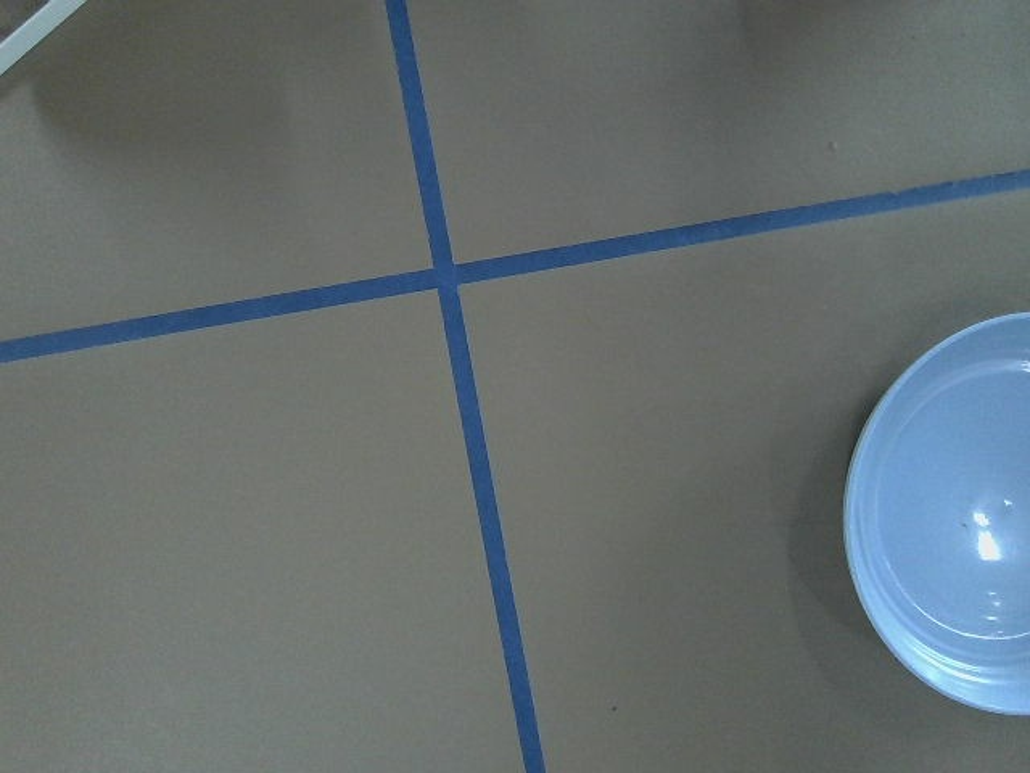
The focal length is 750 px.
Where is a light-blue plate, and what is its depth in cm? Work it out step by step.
Pixel: (950, 516)
Edge pixels: (936, 345), (936, 690)
Size in pixels = 690 - 345 = 345 px
True size ~ 17.2 cm
Depth = focal length * true size / size in pixels = 750 * 17.2 / 345 = 37.4 cm
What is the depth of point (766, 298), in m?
0.379
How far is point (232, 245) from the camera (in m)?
0.357
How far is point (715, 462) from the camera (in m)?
0.380
